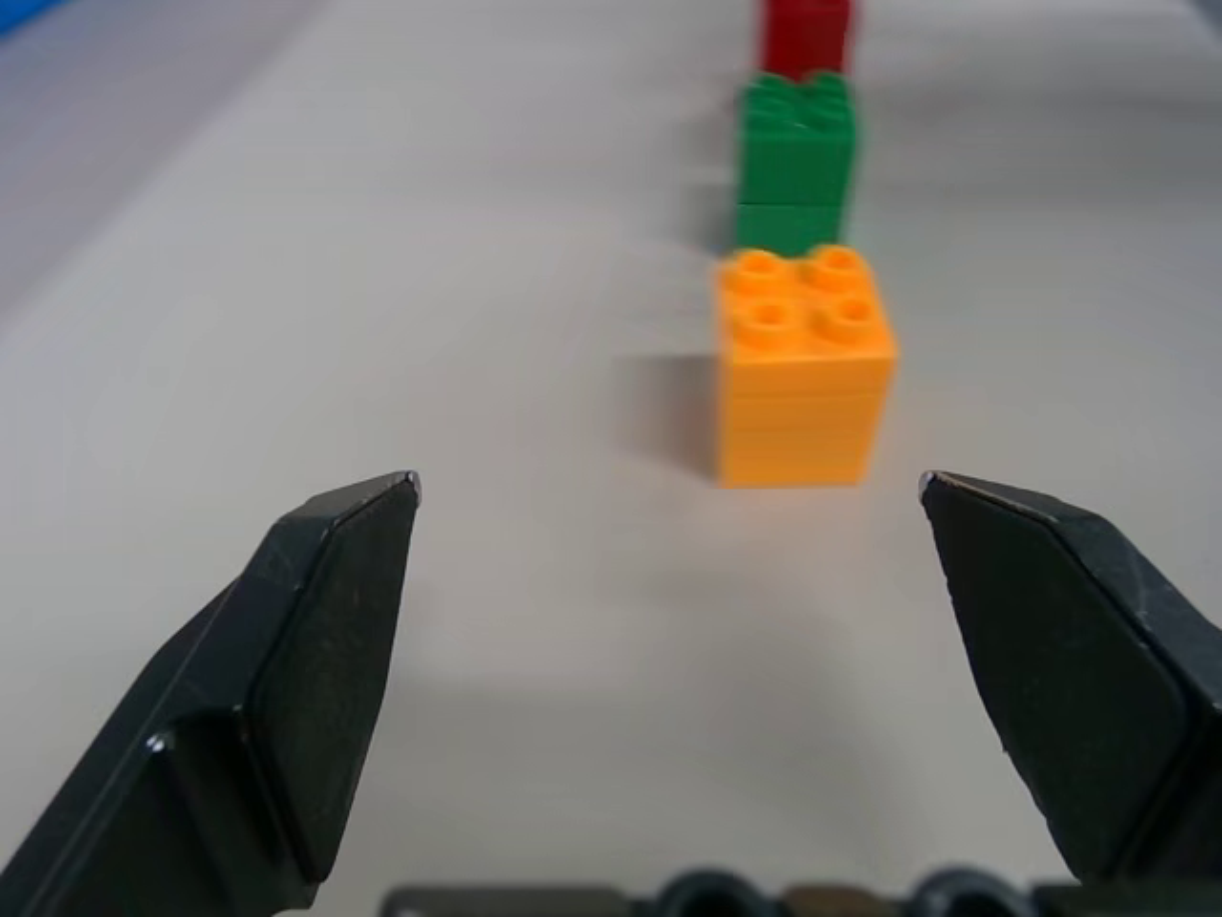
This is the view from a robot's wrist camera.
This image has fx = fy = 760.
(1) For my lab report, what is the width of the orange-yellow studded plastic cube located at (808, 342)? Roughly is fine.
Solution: 0.03 metres
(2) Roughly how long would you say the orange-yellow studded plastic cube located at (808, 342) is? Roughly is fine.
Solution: 0.05 metres
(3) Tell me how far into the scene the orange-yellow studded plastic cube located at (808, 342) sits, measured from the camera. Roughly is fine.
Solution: 0.14 metres
